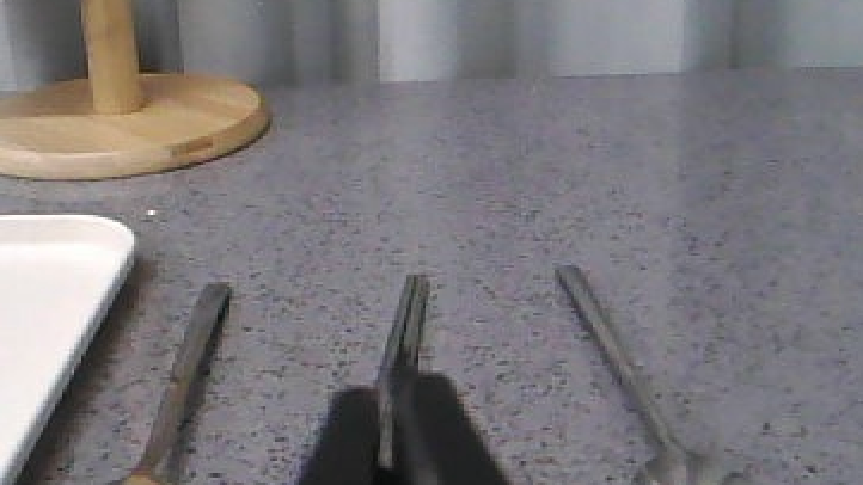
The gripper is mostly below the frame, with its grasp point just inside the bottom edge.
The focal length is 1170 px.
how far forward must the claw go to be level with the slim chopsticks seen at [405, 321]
Around 24.4 cm

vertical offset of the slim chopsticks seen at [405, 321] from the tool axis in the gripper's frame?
11.8 cm down

